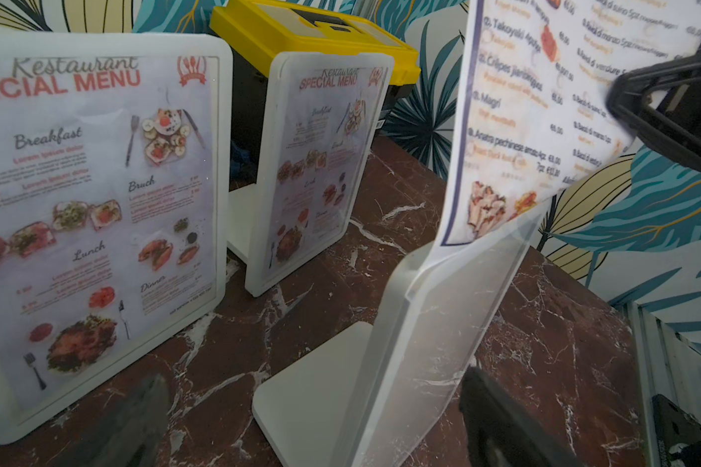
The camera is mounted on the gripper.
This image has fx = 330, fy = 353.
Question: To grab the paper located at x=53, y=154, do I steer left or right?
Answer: left

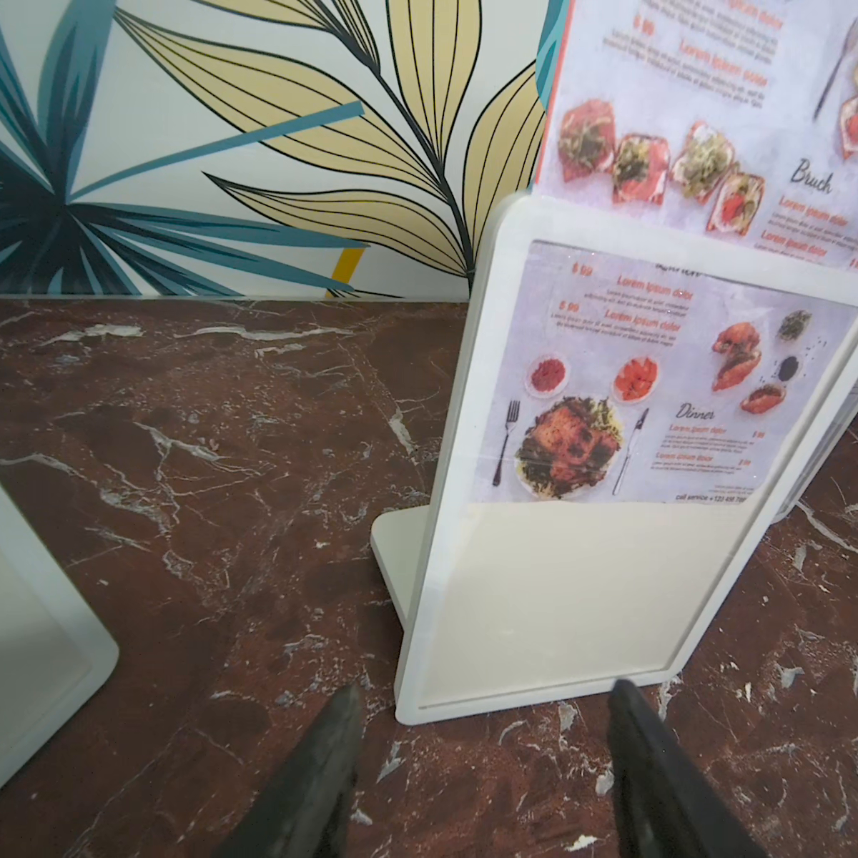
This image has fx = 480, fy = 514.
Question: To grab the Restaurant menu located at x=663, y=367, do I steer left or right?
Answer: right

